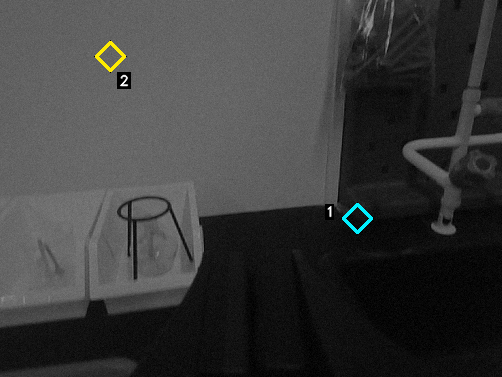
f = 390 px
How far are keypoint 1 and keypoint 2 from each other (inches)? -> 22.5 inches
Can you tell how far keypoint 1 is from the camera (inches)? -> 32.1 inches
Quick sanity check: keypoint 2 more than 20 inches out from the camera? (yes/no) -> yes
